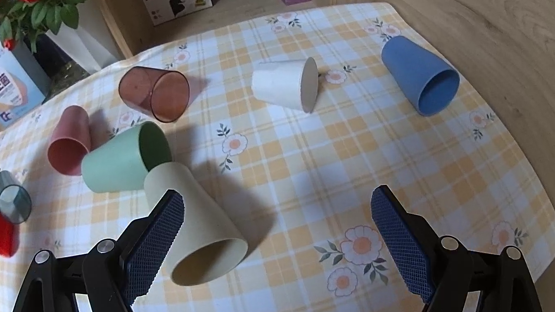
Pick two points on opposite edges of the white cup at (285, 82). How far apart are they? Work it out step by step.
Actual size ~ 5.5 cm
Edge pixels: (285, 60), (285, 107)
Size in pixels = 107 - 60 = 47 px
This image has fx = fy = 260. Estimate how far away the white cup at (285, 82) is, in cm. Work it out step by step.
Depth = focal length * actual size / size in pixels = 260 * 5.5 / 47 = 30.4 cm
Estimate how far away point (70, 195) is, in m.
0.28
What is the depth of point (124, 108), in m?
0.37
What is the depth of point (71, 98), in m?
0.43
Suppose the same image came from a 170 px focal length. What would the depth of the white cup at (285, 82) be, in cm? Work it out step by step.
Depth = focal length * actual size / size in pixels = 170 * 5.5 / 47 = 19.9 cm
